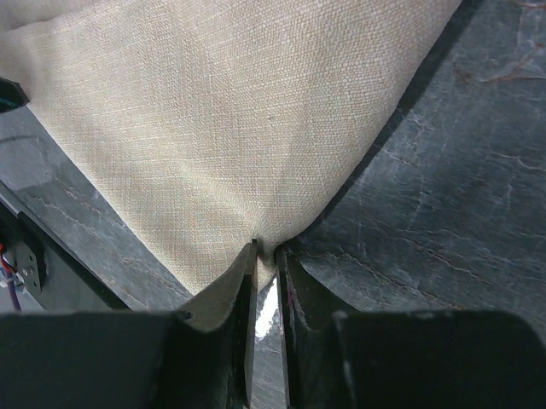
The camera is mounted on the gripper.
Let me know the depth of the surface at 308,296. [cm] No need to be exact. I'd say 9 cm.
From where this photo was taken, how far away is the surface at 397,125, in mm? Depth: 108 mm.
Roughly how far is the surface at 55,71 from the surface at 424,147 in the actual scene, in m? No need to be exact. I'd say 0.20 m.
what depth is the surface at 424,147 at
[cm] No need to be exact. Maybe 11 cm.
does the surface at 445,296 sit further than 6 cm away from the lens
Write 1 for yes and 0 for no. 1
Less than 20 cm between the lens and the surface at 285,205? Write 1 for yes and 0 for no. 1
